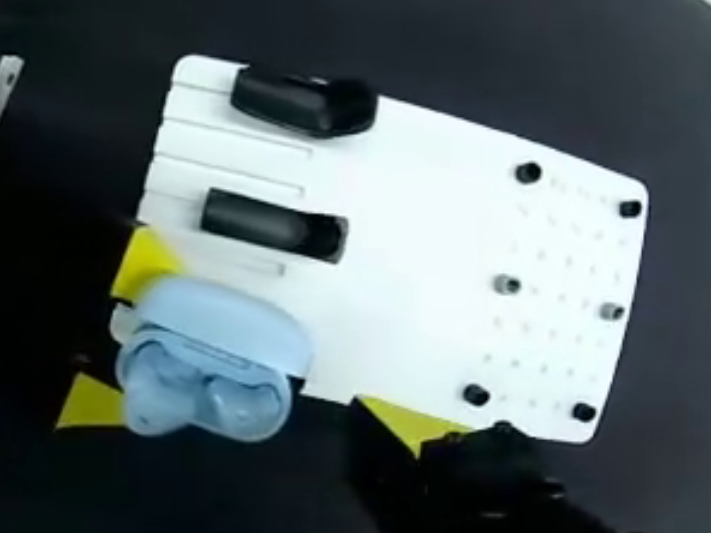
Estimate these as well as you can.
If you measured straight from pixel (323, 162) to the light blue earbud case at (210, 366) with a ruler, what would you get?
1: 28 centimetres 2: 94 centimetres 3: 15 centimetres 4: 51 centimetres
3: 15 centimetres

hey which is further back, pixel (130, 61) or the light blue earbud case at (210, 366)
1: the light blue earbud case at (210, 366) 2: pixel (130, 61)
2: pixel (130, 61)

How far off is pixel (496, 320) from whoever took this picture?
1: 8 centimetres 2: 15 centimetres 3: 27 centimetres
3: 27 centimetres

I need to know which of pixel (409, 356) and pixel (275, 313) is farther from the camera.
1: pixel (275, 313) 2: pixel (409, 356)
2: pixel (409, 356)

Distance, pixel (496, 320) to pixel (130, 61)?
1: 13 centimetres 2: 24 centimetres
2: 24 centimetres

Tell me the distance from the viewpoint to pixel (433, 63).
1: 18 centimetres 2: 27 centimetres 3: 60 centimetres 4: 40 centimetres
2: 27 centimetres

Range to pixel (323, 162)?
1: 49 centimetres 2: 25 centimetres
2: 25 centimetres

